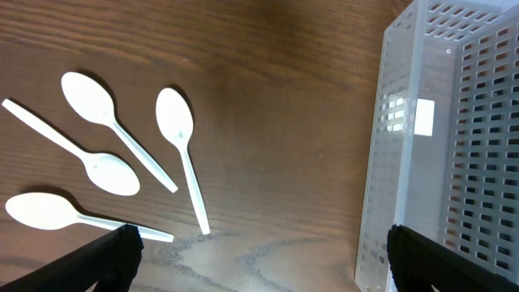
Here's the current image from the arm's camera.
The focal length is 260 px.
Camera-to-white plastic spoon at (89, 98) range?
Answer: roughly 11.3 inches
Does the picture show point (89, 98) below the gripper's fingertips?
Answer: no
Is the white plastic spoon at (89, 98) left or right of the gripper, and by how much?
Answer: left: 7.4 inches
